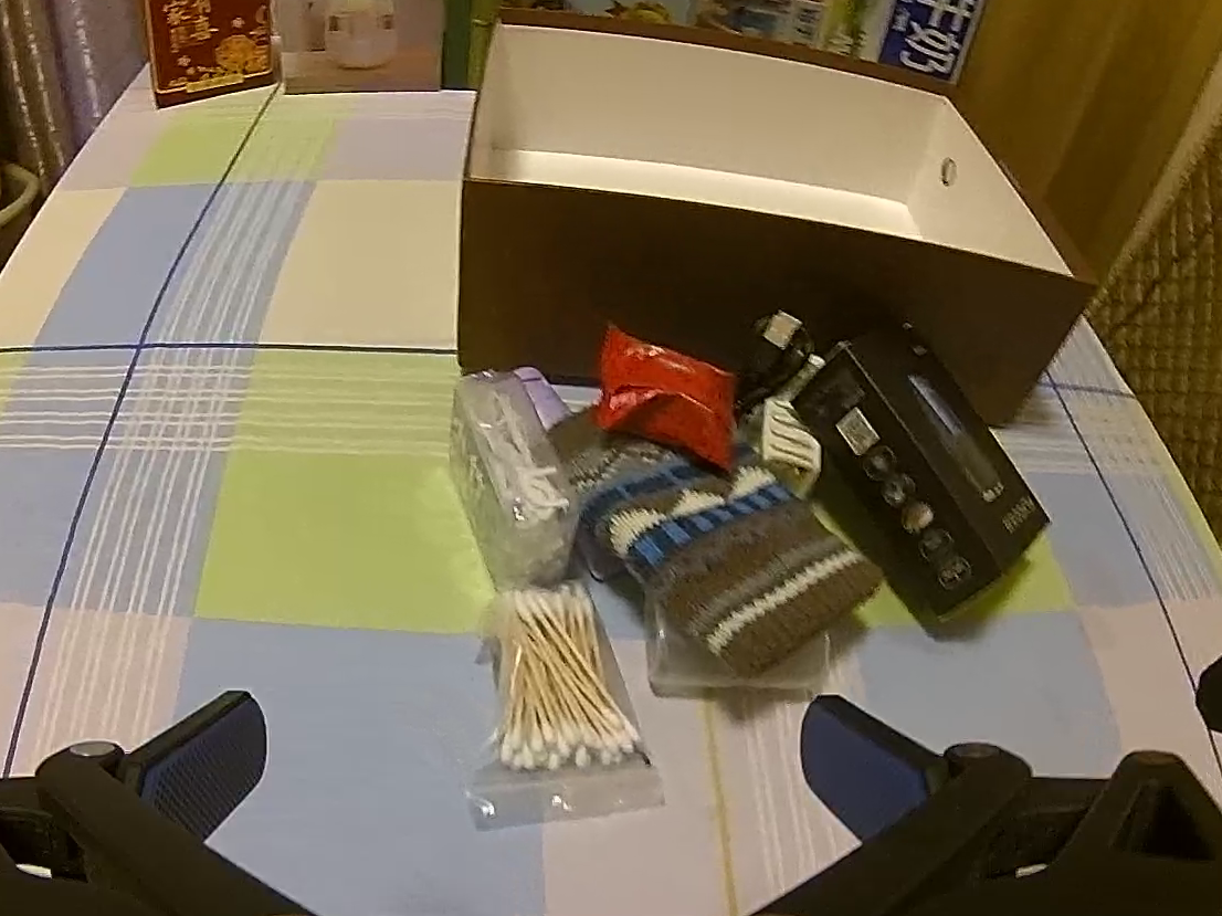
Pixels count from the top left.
If the items were listed from top to bottom as they appear in the image, would the red packet at pixel (664, 391) come before the striped knit sock at pixel (722, 553)? Yes.
If pixels are streamed from the bottom row upward, does the striped knit sock at pixel (722, 553) arrive before the red packet at pixel (664, 391)? Yes.
